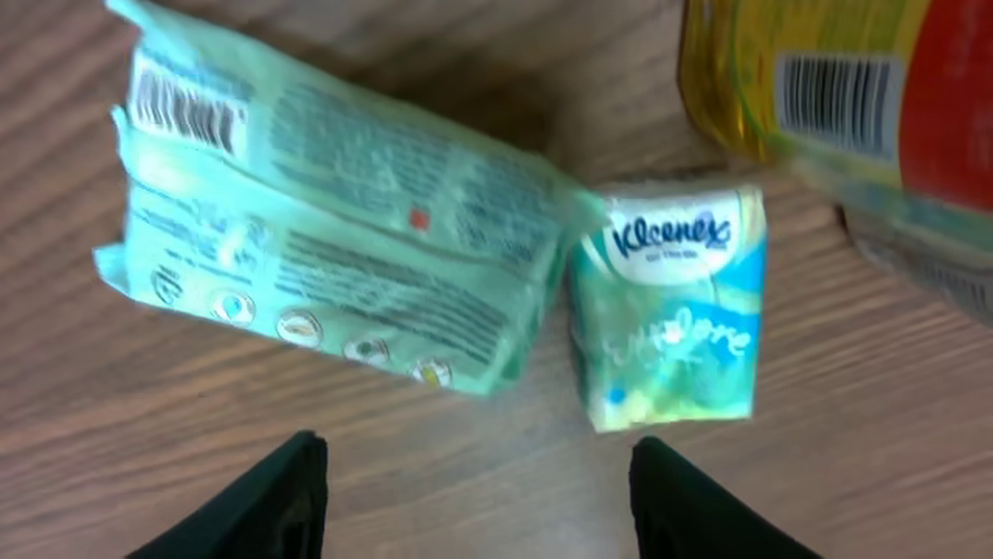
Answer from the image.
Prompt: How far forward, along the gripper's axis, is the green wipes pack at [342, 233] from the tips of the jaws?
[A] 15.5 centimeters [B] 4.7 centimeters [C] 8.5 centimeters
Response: B

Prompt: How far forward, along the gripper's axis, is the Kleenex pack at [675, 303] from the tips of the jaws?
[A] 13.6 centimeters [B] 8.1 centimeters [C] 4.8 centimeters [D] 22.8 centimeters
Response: C

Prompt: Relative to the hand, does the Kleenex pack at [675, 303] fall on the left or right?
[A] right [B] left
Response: A

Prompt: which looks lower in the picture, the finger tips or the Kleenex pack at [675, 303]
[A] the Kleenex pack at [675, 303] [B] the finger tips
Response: B

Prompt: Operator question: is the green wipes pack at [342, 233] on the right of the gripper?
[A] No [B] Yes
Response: A

